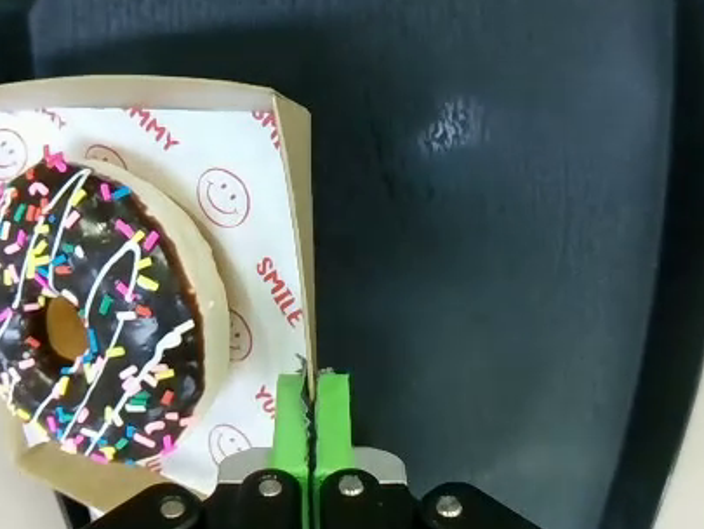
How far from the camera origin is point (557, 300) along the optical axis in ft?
0.82

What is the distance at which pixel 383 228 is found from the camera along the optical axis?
0.24 metres

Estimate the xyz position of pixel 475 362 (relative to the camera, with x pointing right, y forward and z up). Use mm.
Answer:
(52, 259, -41)

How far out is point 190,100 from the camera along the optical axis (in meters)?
0.15

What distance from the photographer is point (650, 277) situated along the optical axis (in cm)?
24.7

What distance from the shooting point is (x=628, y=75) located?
21.8 centimetres

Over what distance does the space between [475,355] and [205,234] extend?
135mm

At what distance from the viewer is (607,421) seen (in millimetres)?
274

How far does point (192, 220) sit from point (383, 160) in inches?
3.37

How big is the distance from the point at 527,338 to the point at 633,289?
0.05 m

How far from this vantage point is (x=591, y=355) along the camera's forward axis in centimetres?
26.0

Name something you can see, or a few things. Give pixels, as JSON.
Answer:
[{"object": "sprinkled donut", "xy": [86, 308]}]

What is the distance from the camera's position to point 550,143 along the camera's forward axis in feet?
0.74

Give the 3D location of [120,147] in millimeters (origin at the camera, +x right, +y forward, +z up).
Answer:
(-64, 166, 33)

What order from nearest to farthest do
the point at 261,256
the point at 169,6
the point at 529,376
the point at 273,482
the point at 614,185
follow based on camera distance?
the point at 273,482 → the point at 261,256 → the point at 169,6 → the point at 614,185 → the point at 529,376

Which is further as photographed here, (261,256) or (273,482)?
(261,256)

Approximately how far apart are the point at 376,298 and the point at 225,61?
4.22 inches

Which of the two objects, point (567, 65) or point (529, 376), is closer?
point (567, 65)
